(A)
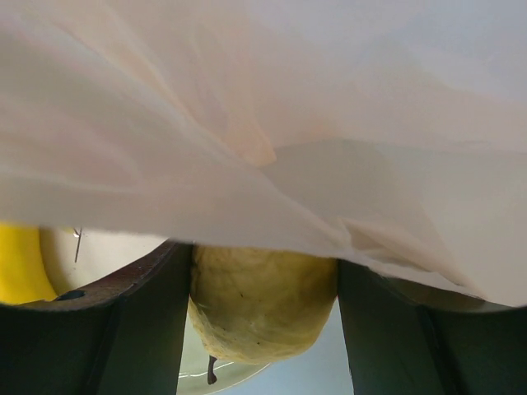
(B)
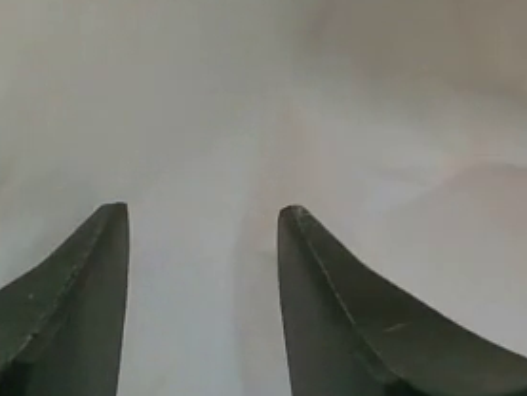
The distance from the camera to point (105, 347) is 10.4 cm.
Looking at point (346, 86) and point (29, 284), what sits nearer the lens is point (29, 284).
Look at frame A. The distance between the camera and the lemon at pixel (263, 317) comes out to 12.8 cm.
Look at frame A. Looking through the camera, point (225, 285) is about 12.8 cm away.
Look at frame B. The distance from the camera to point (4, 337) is 8.0 cm.
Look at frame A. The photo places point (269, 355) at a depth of 13.4 cm.
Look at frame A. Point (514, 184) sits 19.6 cm from the camera.
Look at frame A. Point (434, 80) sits 19.2 cm from the camera.
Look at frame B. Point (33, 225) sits 20.8 cm from the camera.
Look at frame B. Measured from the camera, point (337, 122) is 21.1 cm away.
